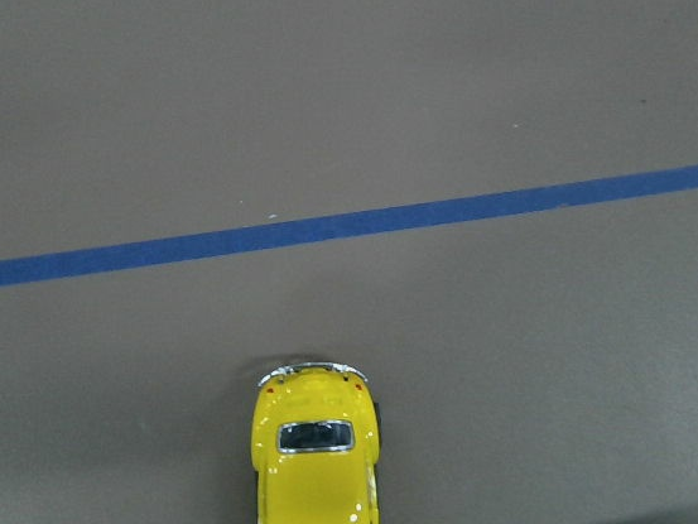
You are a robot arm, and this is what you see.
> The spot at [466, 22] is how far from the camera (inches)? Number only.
9.8
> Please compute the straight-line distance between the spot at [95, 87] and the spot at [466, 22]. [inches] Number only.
6.2
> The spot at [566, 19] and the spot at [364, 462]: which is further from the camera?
spot at [566, 19]
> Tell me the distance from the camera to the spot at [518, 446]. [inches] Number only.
9.1
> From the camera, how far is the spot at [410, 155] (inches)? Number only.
9.5
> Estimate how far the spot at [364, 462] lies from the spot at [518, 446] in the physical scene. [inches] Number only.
2.8
